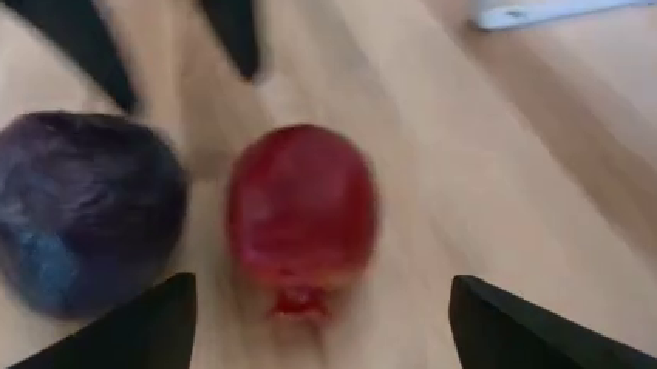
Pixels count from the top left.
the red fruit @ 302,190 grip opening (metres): 0.04
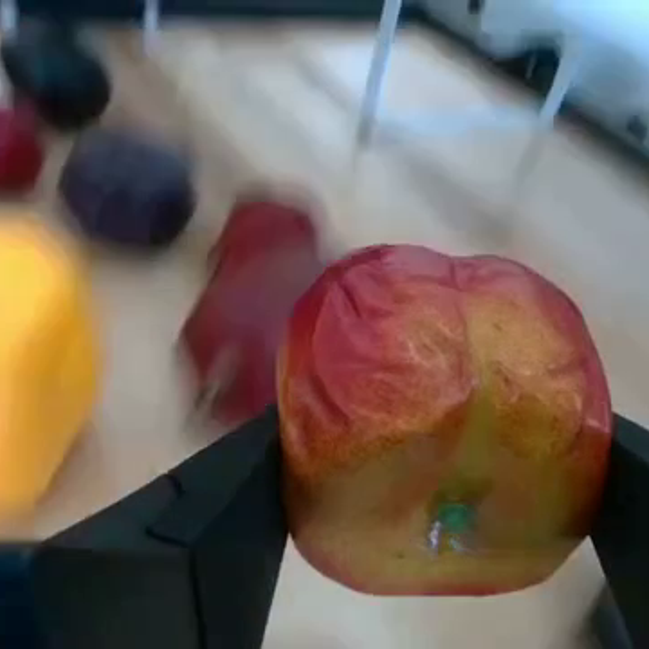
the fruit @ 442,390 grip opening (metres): 0.05
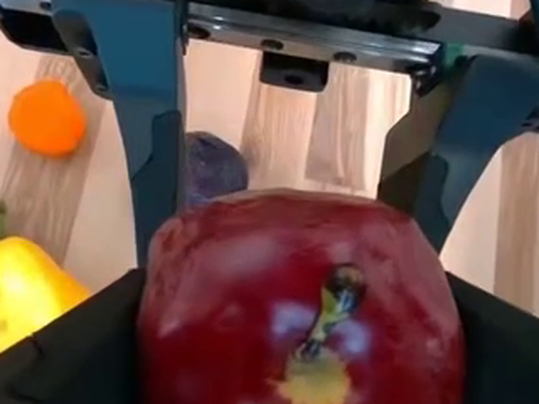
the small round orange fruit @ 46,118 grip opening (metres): 0.04
